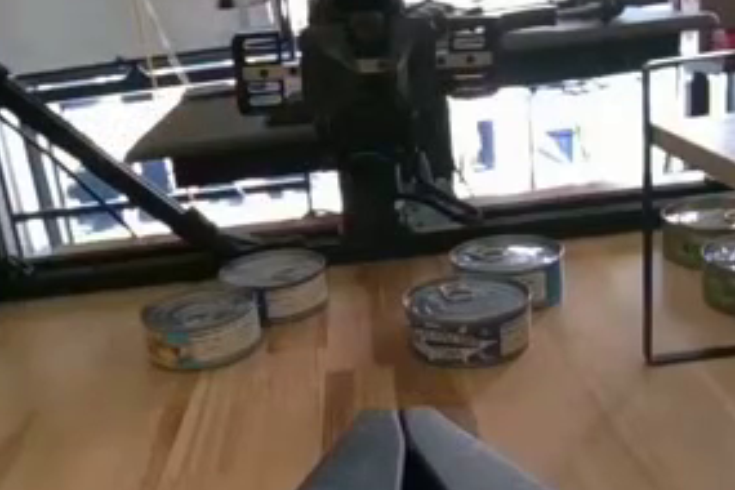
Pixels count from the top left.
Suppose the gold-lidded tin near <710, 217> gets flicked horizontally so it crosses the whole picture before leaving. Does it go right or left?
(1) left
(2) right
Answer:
1
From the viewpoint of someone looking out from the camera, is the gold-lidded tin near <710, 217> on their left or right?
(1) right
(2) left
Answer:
1
